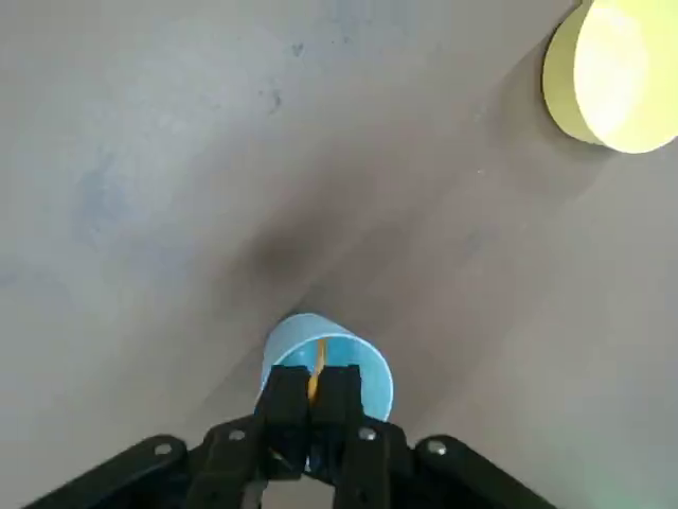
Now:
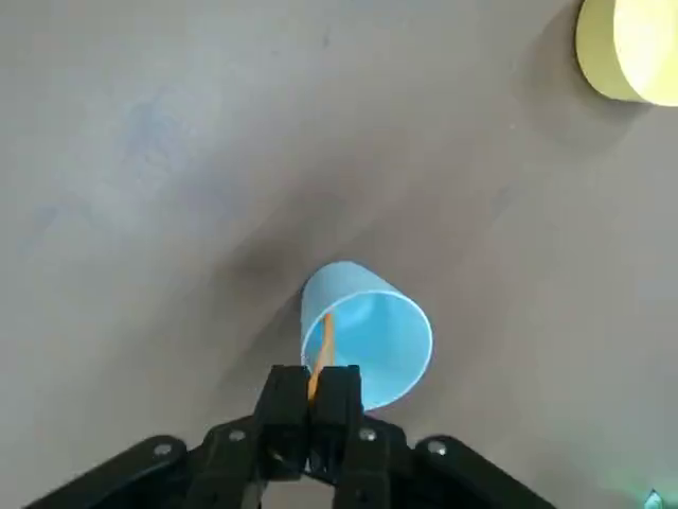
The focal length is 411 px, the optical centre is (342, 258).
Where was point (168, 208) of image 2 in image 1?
[128, 266]
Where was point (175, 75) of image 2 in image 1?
[129, 138]
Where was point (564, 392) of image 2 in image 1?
[541, 429]
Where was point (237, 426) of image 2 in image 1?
on the gripper
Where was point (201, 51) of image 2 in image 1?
[155, 113]
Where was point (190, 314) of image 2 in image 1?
[153, 366]
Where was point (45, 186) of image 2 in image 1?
out of view
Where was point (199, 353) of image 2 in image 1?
[164, 403]
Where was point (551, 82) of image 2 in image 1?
[520, 125]
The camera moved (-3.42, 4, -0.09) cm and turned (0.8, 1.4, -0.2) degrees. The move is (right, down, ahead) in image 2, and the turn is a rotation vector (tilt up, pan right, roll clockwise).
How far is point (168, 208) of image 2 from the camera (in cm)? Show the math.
In image 1: (128, 266)
Lens distortion: small
Corrected for the turn = (128, 266) rotated by (-0.8, -1.4, 0.2) degrees = (115, 271)
Parallax in y = 271 - 208 = 63 px
Pixels from centre = 271 - 258 = 13 px
Depth = (focal length * move down - pixels from centre * move ahead) / parallax = (411 * 4 - 13 * (-0.09)) / 63 = (1644 - (-1.17)) / 63 = 1645.17 / 63 = 26.1 cm
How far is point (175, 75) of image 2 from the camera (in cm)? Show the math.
In image 1: (129, 138)
Lens distortion: small
Corrected for the turn = (129, 138) rotated by (-0.8, -1.4, 0.2) degrees = (117, 142)
Parallax in y = 142 - 75 = 67 px
Pixels from centre = 142 - 258 = -116 px
Depth = (focal length * move down - pixels from centre * move ahead) / parallax = (411 * 4 - (-116) * (-0.09)) / 67 = (1644 - 10.44) / 67 = 1633.56 / 67 = 24.4 cm
